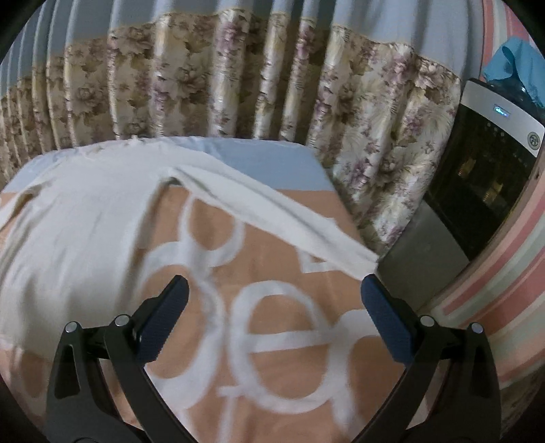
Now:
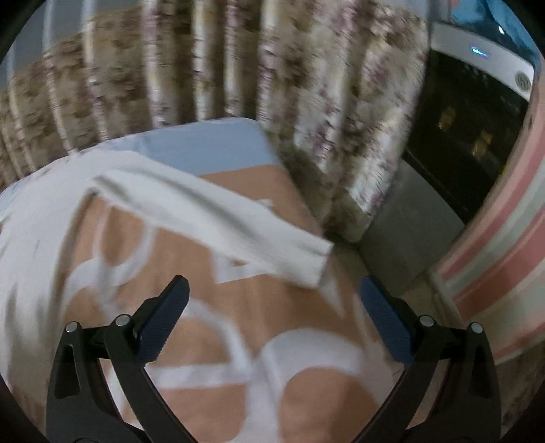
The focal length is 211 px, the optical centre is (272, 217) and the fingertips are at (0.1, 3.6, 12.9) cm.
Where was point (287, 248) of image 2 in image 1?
[351, 254]
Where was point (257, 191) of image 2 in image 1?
[324, 210]
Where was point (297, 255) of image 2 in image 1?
[358, 260]
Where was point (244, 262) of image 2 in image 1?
[322, 260]
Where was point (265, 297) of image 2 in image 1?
[338, 286]
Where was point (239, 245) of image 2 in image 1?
[318, 247]
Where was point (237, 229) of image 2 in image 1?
[315, 236]
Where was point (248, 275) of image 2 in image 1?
[326, 269]
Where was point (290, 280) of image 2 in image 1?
[354, 276]
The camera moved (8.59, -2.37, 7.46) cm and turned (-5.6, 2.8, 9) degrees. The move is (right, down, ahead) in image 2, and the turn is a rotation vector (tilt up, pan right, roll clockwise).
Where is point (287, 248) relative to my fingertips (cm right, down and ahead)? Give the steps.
Same point in image 1: (351, 254)
Lens distortion: too large to triangulate
Depth ≈ 20.9 cm
Right of the camera = (x - centre x) * depth / focal length = (287 - 272) * 20.9 / 211 = 1.5 cm
Down from the camera = (y - centre y) * depth / focal length = (248 - 217) * 20.9 / 211 = 3.1 cm
Offset = (right, down, depth) - fingertips = (1.5, 3.1, 20.9) - (0.1, 3.6, 12.9) = (1.4, -0.5, 8.0) cm
Between the fingers? no
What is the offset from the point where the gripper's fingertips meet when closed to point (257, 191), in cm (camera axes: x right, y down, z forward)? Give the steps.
Same point in image 1: (324, 210)
Lens distortion: small
Without the rotation = (324, 210) rotated by (5.6, -2.8, -9) degrees = (310, 182)
Disparity in x = 310 - 257 = 53 px
Pixels from centre = 310 - 272 = 38 px
Depth = (focal length * move right - pixels from centre * move ahead) / disparity = (211 * 8.59 - 38 * 7.46) / 53 = (1812.49 - 283.48) / 53 = 1529.01 / 53 = 28.8 cm
Right of the camera = (x - centre x) * depth / focal length = (257 - 272) * 28.8 / 211 = -2.0 cm
Down from the camera = (y - centre y) * depth / focal length = (191 - 217) * 28.8 / 211 = -3.5 cm
Offset = (right, down, depth) - fingertips = (-2.0, -3.5, 28.8) - (0.1, 3.6, 12.9) = (-2.1, -7.1, 15.9) cm
Between the fingers? no
